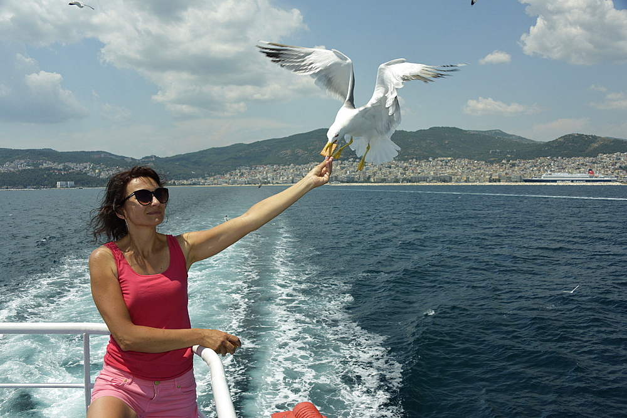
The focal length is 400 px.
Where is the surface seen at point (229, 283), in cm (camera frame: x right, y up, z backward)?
(-247, -219, -1172)

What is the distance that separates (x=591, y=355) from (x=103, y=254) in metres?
10.1

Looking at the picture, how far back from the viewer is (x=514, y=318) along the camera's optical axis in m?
10.4

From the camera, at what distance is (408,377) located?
7316 millimetres

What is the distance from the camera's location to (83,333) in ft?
6.74

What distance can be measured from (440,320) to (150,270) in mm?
9662

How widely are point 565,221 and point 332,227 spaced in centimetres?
1976

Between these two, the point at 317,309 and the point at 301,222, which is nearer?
the point at 317,309

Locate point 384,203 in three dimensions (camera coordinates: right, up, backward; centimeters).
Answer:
(994, 79, -5588)

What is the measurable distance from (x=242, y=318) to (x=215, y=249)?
767 cm

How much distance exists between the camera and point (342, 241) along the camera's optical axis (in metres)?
22.1

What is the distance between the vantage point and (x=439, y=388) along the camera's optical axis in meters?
7.15

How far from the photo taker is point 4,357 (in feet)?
21.8

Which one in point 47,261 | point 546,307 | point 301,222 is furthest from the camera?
point 301,222

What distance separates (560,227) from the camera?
2939cm

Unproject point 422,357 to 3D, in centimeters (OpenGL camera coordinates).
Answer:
(222, -301, -810)

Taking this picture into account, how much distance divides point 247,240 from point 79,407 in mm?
14297

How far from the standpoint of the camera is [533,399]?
6965 millimetres

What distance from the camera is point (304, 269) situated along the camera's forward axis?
14.7m

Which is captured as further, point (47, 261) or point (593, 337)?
point (47, 261)

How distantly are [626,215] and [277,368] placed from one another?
42781mm

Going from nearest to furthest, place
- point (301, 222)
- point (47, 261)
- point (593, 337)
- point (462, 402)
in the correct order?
point (462, 402), point (593, 337), point (47, 261), point (301, 222)

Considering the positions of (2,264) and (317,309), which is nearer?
(317,309)
